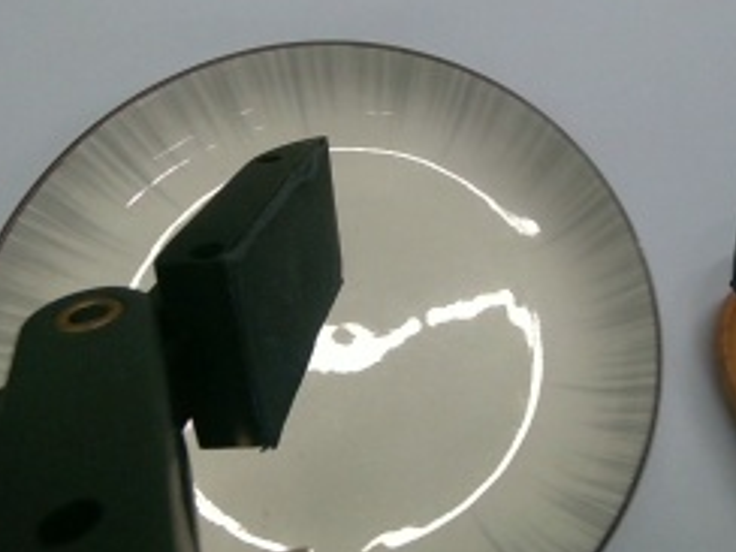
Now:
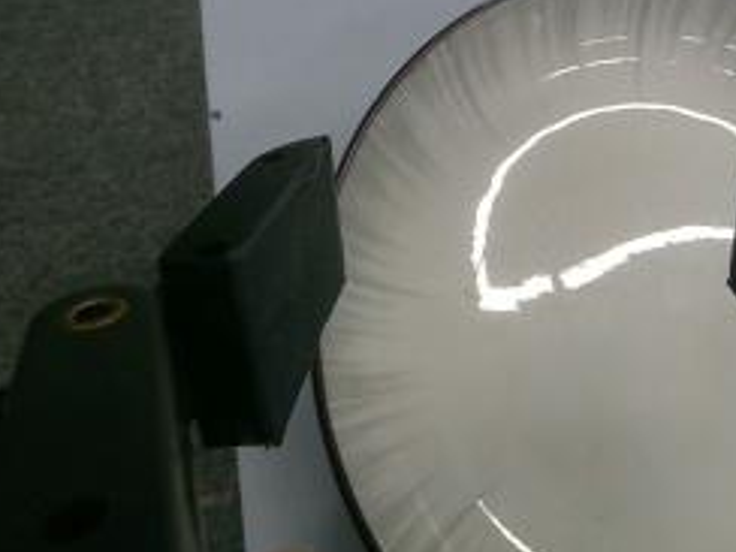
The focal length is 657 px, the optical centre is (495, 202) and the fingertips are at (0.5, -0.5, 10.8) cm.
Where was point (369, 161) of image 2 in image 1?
[23, 242]
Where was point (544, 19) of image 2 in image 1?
[199, 100]
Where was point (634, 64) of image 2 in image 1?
[301, 122]
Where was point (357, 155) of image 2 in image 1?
[7, 239]
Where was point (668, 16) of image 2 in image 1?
[319, 78]
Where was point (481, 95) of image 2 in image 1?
[151, 170]
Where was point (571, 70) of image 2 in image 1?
[240, 138]
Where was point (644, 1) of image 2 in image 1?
[292, 71]
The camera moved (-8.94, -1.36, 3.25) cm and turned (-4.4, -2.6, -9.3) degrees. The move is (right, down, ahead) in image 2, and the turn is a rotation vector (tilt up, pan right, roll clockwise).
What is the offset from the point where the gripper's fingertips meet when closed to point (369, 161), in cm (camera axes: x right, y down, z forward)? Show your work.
In image 1: (23, 242)
Lens distortion: small
Without the rotation = (23, 242) rotated by (4.4, 2.6, 9.3) degrees = (69, 119)
Parallax in x = 69 − 369 = -300 px
Pixels from centre = 69 − 495 = -426 px
Depth = (focal length × move right − pixels from centre × move ahead) / parallax = (657 × (-8.94) − (-426) × 3.25) / (-300) = (-5873.58 − (-1384.5)) / (-300) = -4489.08 / (-300) = 15.0 cm
Right of the camera = (x − centre x) × depth / focal length = (369 − 495) × 15.0 / 657 = -2.9 cm
Down from the camera = (y − centre y) × depth / focal length = (161 − 202) × 15.0 / 657 = -0.9 cm
Offset = (right, down, depth) − fingertips = (-2.9, -0.9, 15.0) − (0.5, -0.5, 10.8) = (-3.4, -0.4, 4.2) cm
Between the fingers? no
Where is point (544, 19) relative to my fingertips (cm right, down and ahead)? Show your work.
In image 1: (199, 100)
Lens distortion: small
Without the rotation = (199, 100) rotated by (4.4, 2.6, 9.3) degrees = (253, 6)
Parallax in x = 253 − 544 = -291 px
Pixels from centre = 253 − 495 = -242 px
Depth = (focal length × move right − pixels from centre × move ahead) / parallax = (657 × (-8.94) − (-242) × 3.25) / (-291) = (-5873.58 − (-786.5)) / (-291) = -5087.08 / (-291) = 17.5 cm
Right of the camera = (x − centre x) × depth / focal length = (544 − 495) × 17.5 / 657 = 1.3 cm
Down from the camera = (y − centre y) × depth / focal length = (19 − 202) × 17.5 / 657 = -4.9 cm
Offset = (right, down, depth) − fingertips = (1.3, -4.9, 17.5) − (0.5, -0.5, 10.8) = (0.8, -4.4, 6.7) cm
Between the fingers? no
